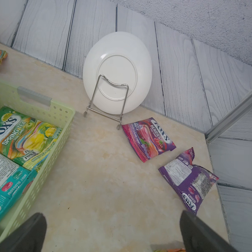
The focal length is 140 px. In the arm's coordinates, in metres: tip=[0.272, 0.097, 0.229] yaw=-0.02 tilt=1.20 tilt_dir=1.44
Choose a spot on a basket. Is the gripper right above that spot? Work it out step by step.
Basket: pixel (65, 110)
Where the gripper would land: (82, 247)
Gap right in the image ~ -0.086 m
Gap up in the image ~ 0.240 m
Image right, in the arm's axes = (cos(yaw), sin(yaw)) = (cos(-0.02), sin(-0.02)) = (1.000, -0.020)
Image up, in the arm's axes = (-sin(yaw), cos(yaw)) = (0.020, 1.000)
Move = gap right * image right + gap up * image up = -0.086 * (1.000, -0.020) + 0.240 * (0.020, 1.000) = (-0.081, 0.242) m
Goal = tip + move = (0.272, 0.097) + (-0.081, 0.242) = (0.191, 0.339) m
Length of the move = sqrt((-0.081)**2 + 0.242**2) = 0.255 m
Lined up (within 0.02 m)? 0.255 >= 0.02, so no
